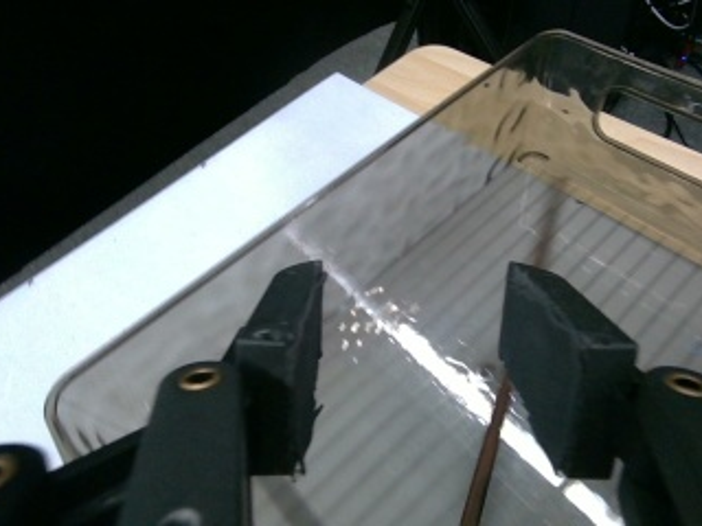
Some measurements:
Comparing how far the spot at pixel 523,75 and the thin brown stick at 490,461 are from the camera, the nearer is the thin brown stick at 490,461.
